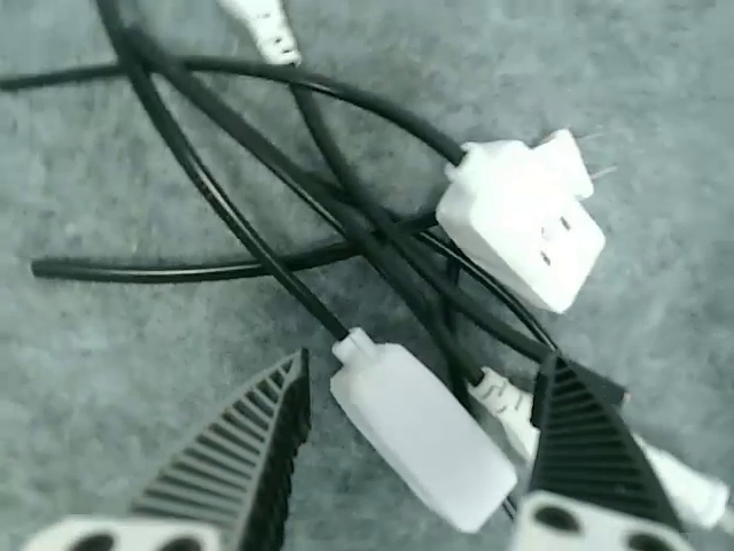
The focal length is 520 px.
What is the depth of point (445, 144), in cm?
14.0
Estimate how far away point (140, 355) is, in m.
0.132
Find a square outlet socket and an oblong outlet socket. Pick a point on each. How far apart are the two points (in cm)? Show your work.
Square outlet socket: pixel (522, 224), depth: about 13.6 cm
Oblong outlet socket: pixel (419, 432), depth: about 12.3 cm
Difference across the image: about 5.8 cm
Depth difference = 13.6 - 12.3 = 1.3 cm
Distance = sqrt(difference across the image^2 + depth difference^2) = sqrt(5.8^2 + 1.3^2) = 5.9 cm
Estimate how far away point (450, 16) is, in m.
0.155
